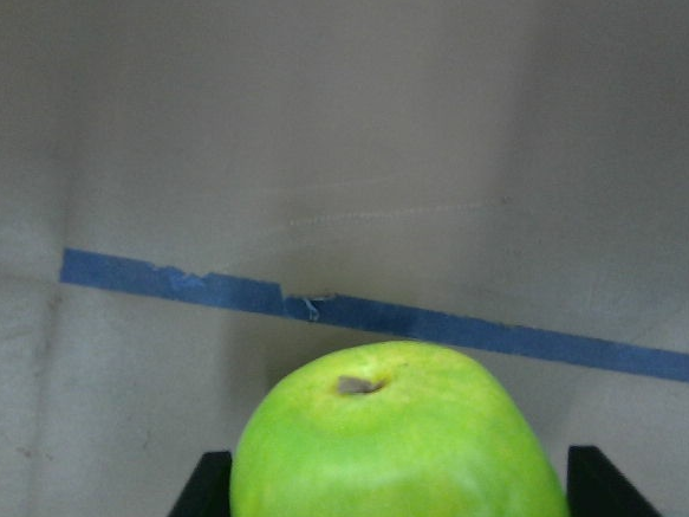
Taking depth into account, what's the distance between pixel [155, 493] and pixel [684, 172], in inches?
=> Roughly 7.5 inches.
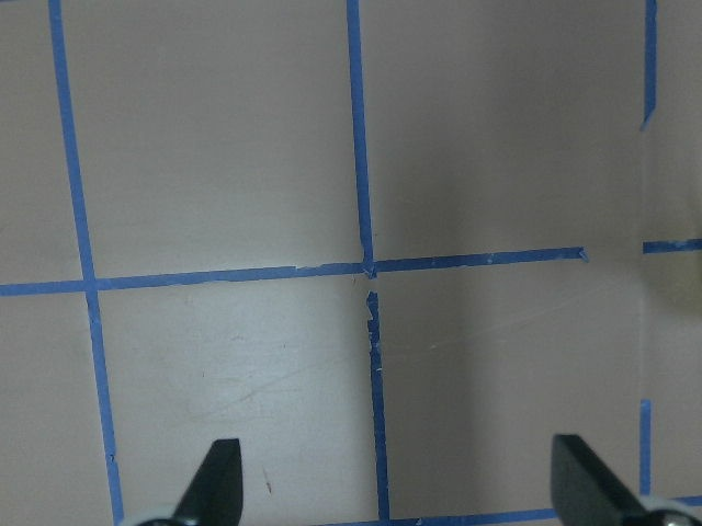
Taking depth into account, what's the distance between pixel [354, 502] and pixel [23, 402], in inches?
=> Roughly 12.1 inches.
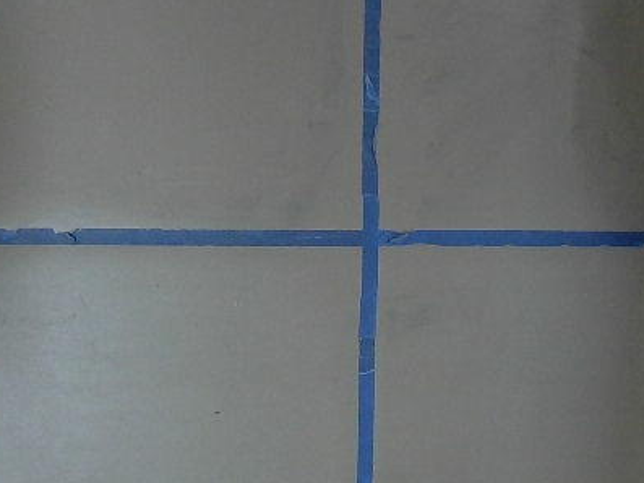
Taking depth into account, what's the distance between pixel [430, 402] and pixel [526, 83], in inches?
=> Roughly 8.1 inches.
